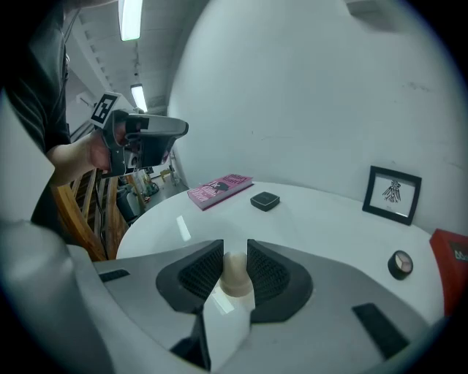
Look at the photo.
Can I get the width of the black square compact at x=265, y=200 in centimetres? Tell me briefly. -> Something like 7.0 centimetres.
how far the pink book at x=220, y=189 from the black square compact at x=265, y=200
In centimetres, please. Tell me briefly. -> I'd say 17.5 centimetres.
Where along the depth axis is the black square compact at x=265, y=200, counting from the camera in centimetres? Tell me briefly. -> About 30.1 centimetres from the camera.
